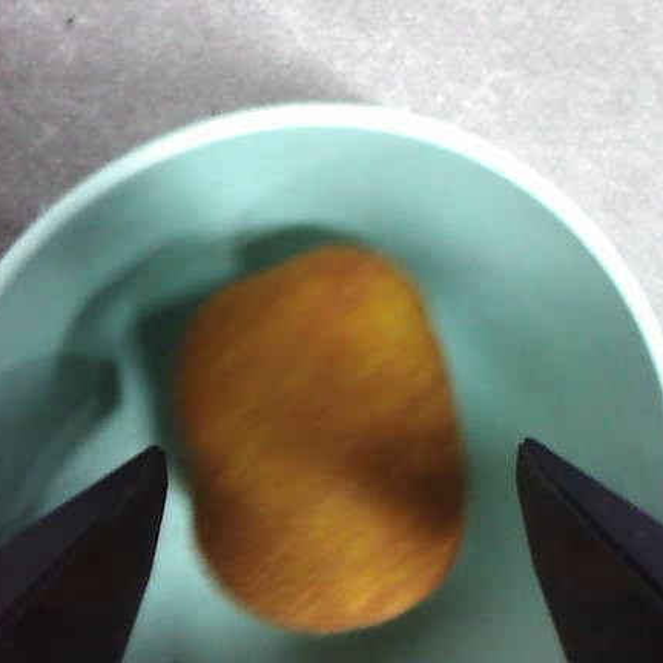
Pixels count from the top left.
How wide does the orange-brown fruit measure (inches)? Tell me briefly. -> 2.0 inches or so.
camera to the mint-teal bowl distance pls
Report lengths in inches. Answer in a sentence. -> It's roughly 4.8 inches from the lens.
